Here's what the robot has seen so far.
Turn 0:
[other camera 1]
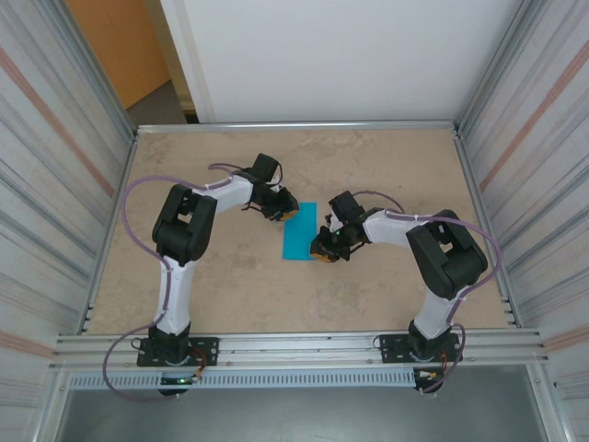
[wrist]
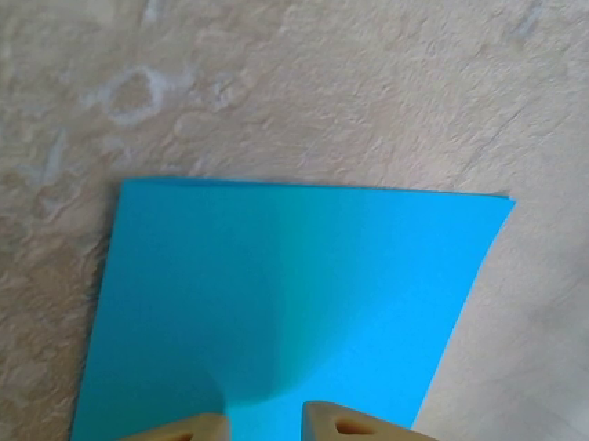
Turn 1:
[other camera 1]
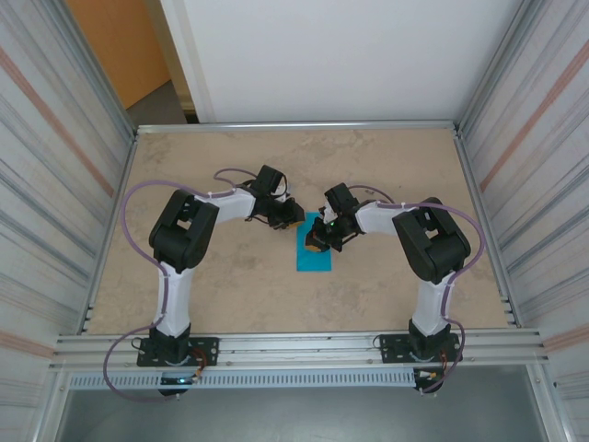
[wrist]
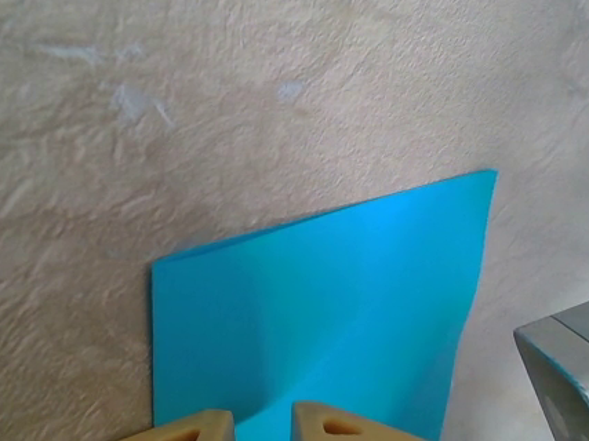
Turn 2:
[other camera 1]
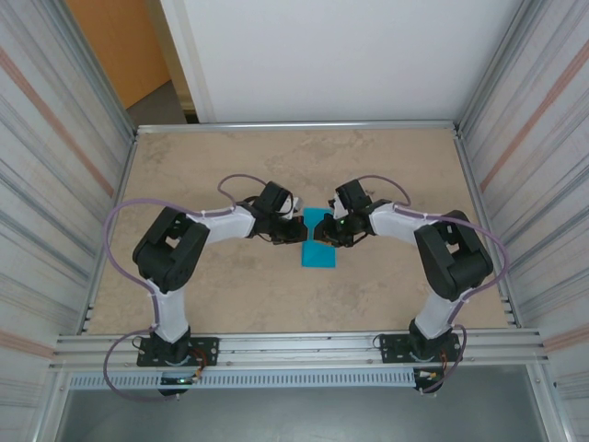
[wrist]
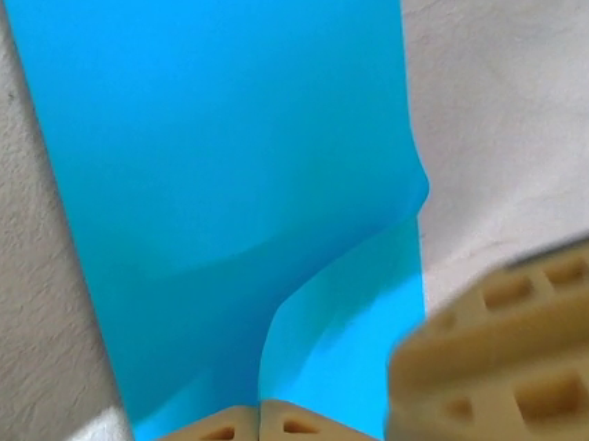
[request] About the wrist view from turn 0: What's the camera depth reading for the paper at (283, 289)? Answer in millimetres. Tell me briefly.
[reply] Close to 87 mm.
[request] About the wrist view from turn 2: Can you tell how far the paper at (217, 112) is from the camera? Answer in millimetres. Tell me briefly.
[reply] 107 mm.
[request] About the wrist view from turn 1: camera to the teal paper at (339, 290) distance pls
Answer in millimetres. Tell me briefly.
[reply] Roughly 105 mm.
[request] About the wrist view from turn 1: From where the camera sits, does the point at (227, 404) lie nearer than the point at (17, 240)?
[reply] no
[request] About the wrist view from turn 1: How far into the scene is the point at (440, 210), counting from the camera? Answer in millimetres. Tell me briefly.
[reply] 125 mm from the camera.
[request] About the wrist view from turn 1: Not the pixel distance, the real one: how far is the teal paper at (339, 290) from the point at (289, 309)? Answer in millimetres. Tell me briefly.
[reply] Just about 14 mm.
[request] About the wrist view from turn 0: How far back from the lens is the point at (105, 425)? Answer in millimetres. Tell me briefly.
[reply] The camera is 74 mm from the point at (105, 425).
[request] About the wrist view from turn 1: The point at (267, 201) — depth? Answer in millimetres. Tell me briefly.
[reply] About 85 mm from the camera.
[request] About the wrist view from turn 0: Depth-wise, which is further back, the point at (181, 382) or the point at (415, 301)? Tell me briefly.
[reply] The point at (415, 301), by depth.
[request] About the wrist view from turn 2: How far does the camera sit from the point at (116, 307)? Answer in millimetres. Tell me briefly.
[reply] Roughly 97 mm from the viewpoint.
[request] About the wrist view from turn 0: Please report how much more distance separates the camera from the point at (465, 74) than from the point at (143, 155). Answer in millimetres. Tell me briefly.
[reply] by 36 mm
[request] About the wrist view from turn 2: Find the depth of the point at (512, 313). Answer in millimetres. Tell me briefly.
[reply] Maybe 106 mm.
